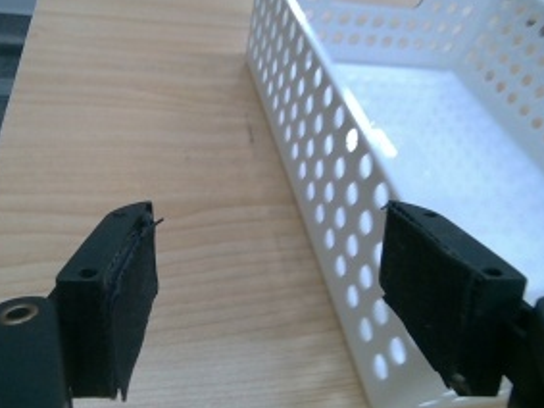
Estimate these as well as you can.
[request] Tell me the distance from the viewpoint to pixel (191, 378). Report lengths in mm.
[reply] 163 mm.
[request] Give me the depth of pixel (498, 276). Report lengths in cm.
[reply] 7.5 cm.
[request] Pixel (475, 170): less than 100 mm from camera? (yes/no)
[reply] No.
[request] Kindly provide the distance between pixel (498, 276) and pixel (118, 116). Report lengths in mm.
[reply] 234 mm.
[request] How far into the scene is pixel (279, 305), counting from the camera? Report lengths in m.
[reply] 0.195 m.
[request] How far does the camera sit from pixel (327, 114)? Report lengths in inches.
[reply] 7.8 in.
